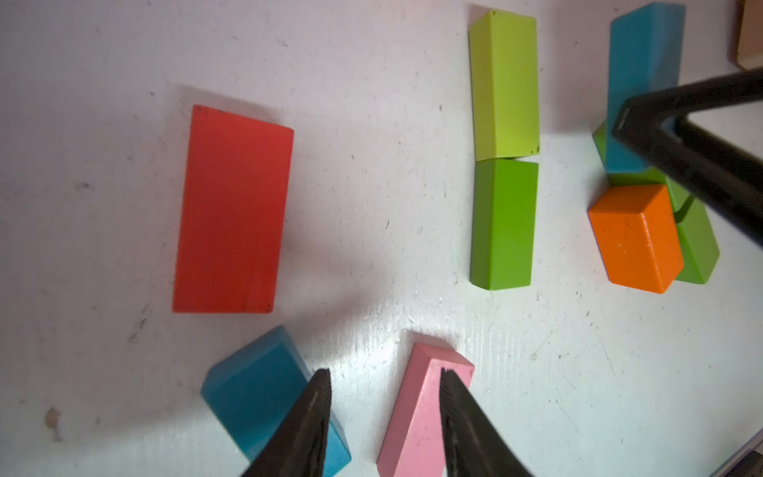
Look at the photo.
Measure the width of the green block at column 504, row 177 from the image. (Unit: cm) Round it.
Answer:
Looks like 3 centimeters.
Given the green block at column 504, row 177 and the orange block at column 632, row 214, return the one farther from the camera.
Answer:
Looks like the orange block.
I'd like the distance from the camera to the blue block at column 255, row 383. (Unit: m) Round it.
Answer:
That's 0.09 meters.
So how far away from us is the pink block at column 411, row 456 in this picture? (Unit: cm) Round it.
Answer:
Somewhere near 12 centimeters.
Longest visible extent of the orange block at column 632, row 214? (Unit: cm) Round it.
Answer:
It's 6 centimeters long.
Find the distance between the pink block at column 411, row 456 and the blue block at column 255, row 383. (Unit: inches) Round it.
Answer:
That's roughly 3 inches.
